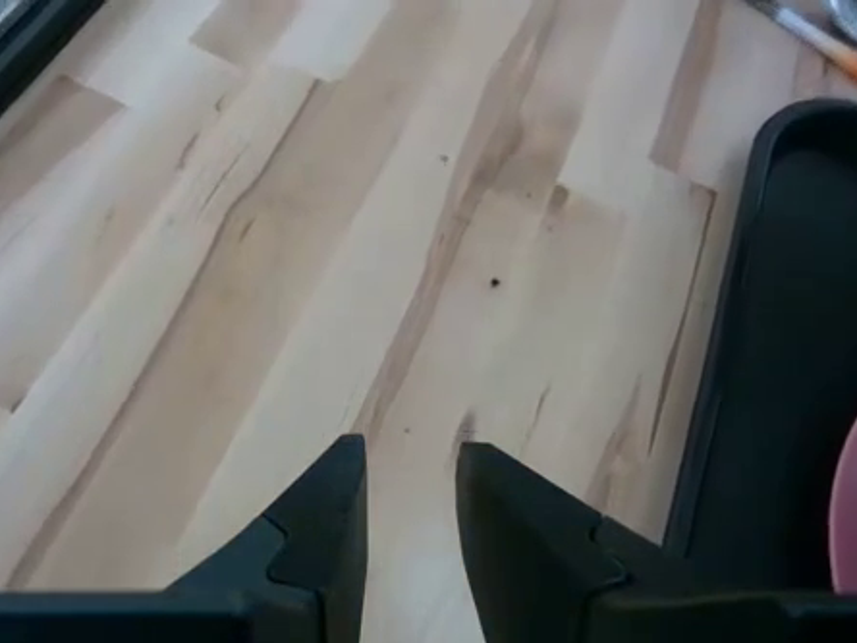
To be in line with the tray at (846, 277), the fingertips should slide 26.1cm to the right.
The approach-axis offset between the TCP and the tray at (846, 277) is 24.3cm.
